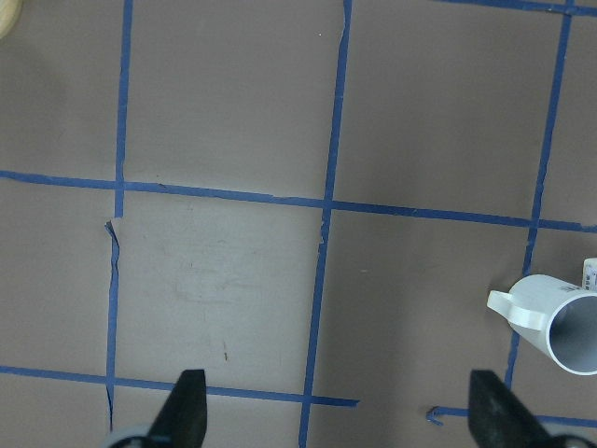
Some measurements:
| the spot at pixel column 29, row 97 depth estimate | 483 millimeters |
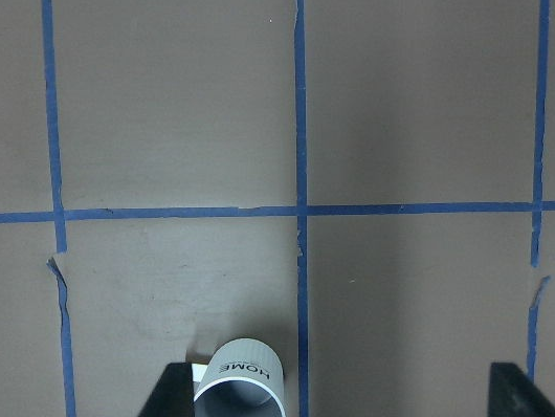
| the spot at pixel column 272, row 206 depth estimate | 461 millimeters |
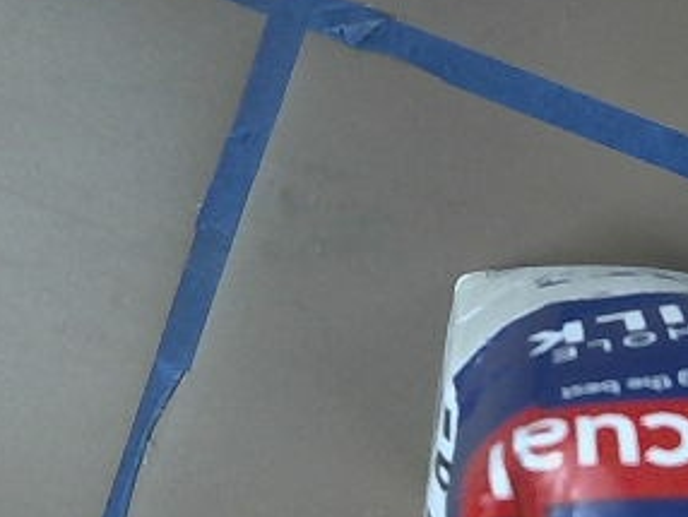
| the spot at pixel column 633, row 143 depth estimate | 279 millimeters |
